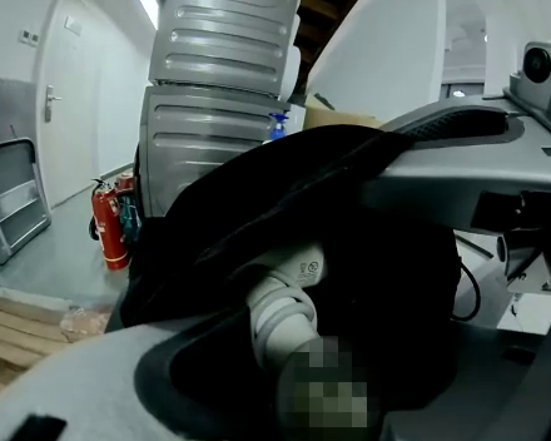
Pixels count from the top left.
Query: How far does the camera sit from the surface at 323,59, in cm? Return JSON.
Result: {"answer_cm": 162.8}
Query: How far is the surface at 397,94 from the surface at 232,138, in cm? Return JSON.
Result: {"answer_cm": 107.5}
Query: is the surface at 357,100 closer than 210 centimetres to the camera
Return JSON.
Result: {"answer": true}
